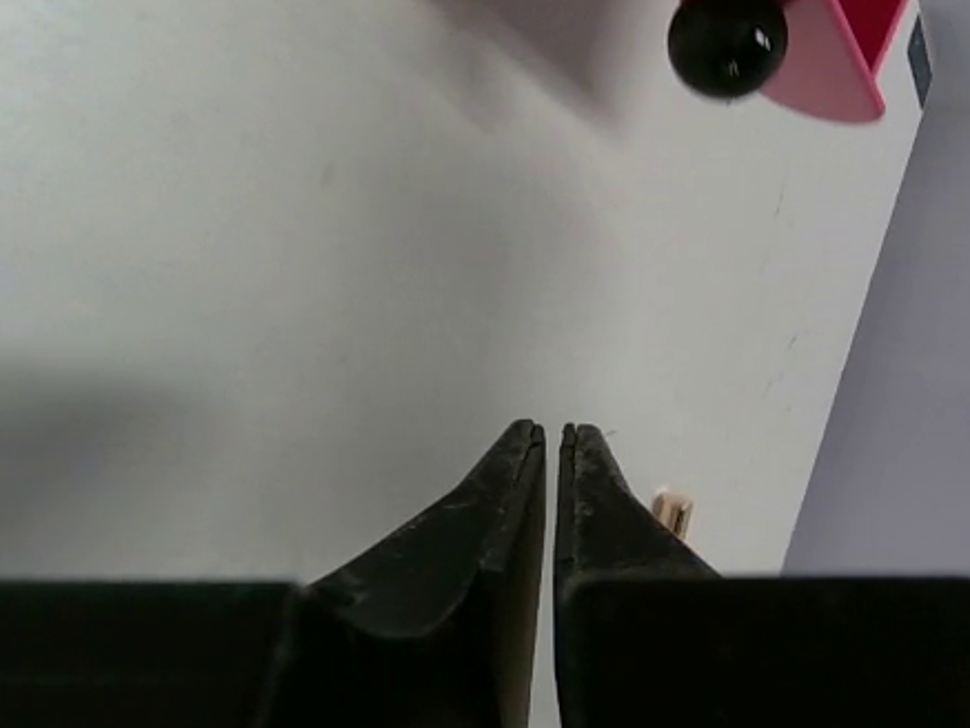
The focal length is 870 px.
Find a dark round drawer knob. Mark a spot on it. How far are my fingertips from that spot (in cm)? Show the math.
Where the fingertips would meet: pixel (553, 441), depth ≈ 14.9 cm
Dark round drawer knob: pixel (726, 41), depth ≈ 21.3 cm
Forward = object depth − fingertip depth = 21.3 − 14.9 = 6.4 cm
Right of the fingertips ≈ 4.0 cm
Down from the fingertips ≈ -9.1 cm
Distance = √(forward² + right² + down²) = √(6.4² + 4.0² + (-9.1)²) = 11.8 cm
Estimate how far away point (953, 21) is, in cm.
68.4
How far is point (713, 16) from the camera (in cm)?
21.2
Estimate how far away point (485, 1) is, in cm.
26.4
